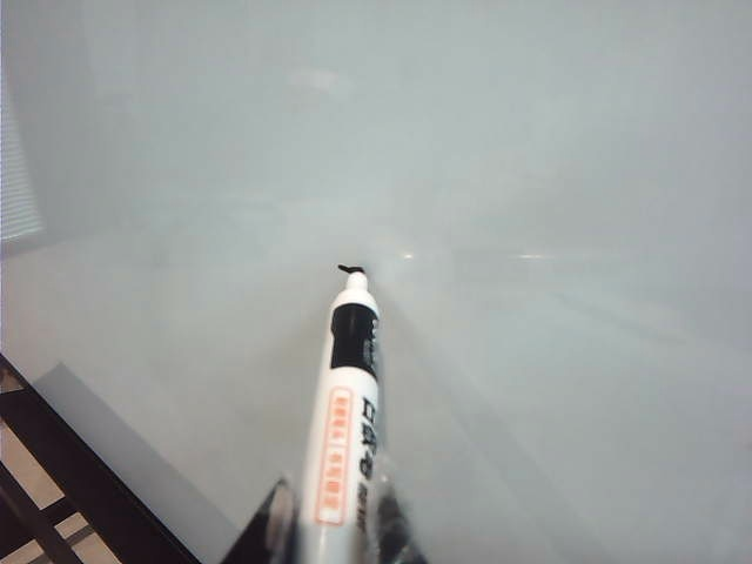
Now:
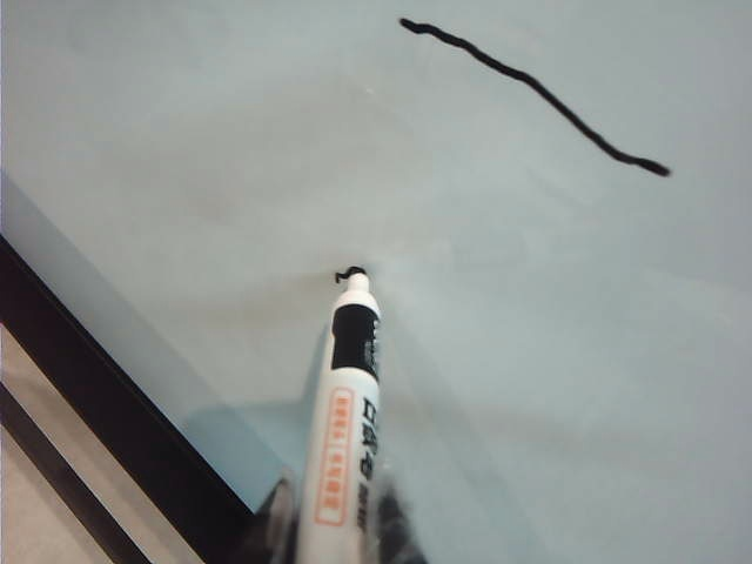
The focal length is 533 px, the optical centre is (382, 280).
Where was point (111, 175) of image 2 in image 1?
[165, 390]
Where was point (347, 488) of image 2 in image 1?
moved
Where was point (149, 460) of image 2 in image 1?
out of view
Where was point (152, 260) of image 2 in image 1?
[204, 455]
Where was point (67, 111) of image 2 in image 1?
[128, 345]
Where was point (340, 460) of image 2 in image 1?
moved
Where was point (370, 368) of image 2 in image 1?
on the gripper
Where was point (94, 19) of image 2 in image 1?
[138, 278]
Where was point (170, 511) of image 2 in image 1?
out of view
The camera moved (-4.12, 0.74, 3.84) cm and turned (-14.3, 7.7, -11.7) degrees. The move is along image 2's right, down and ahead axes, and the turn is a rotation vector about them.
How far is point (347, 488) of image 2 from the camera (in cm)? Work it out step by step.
Same point in image 1: it moved, so can't triangulate
Depth by eye ≈ 9.5 cm
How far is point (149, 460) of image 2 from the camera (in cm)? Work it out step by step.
Same point in image 1: out of view, so can't triangulate
Depth by eye ≈ 33.7 cm
